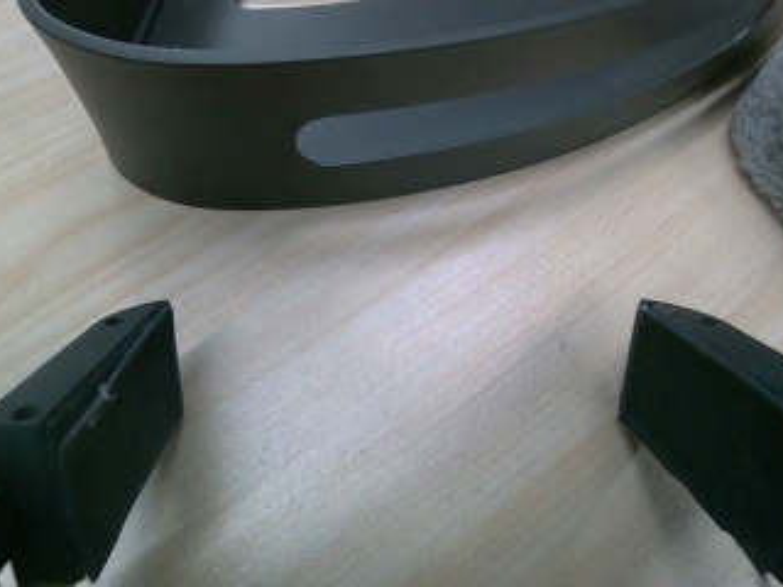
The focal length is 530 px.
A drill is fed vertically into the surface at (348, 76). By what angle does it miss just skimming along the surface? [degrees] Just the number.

0

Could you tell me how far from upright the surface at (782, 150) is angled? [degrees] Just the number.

1

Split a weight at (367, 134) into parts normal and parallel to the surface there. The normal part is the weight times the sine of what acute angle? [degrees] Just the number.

88

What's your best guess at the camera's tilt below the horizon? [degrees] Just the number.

64

